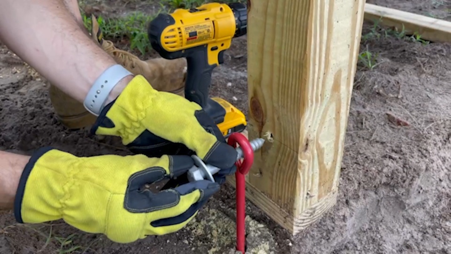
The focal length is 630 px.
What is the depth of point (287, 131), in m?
0.705
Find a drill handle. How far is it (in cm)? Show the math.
Location: (198, 77)
Edges: (198, 104), (199, 50)
Span in the image = sqrt((199 - 198)^2 + (104 - 50)^2) = 54 px
Real span: about 8.0 cm
Depth = focal length * real span / span in the image = 630 * 8.0 / 54 = 93.3 cm
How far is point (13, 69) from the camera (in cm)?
119.8
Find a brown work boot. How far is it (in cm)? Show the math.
Location: (134, 65)
Edges: (52, 104), (184, 58)
Span in the image = sqrt((184 - 52)^2 + (104 - 58)^2) = 140 px
Real span: about 22.6 cm
Depth = focal length * real span / span in the image = 630 * 22.6 / 140 = 101.7 cm
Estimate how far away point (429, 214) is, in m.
0.825
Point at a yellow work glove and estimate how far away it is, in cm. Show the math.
Location: (108, 194)
Edges: (18, 188), (215, 191)
Span in the image = sqrt((215 - 18)^2 + (191 - 188)^2) = 197 px
Real span: about 20.4 cm
Depth = focal length * real span / span in the image = 630 * 20.4 / 197 = 65.2 cm
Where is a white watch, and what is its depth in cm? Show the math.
Location: (104, 88)
Edges: (87, 110), (121, 65)
Span in the image = sqrt((121 - 87)^2 + (110 - 65)^2) = 56 px
Real span: about 6.6 cm
Depth = focal length * real span / span in the image = 630 * 6.6 / 56 = 74.2 cm
